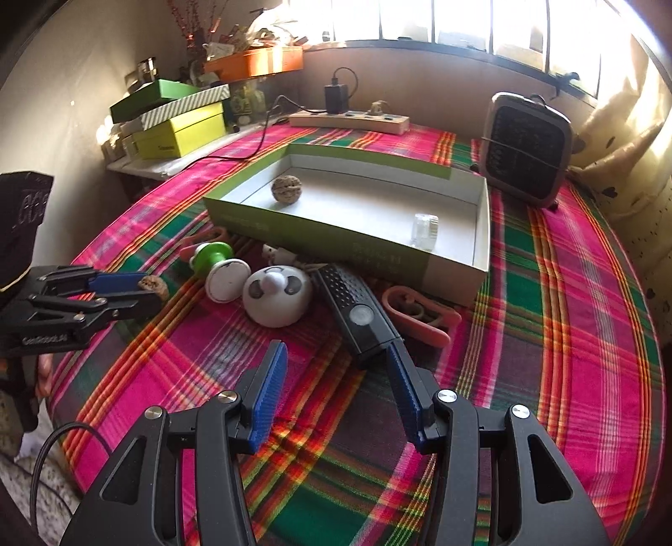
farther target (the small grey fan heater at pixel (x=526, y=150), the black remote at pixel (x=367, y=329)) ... small grey fan heater
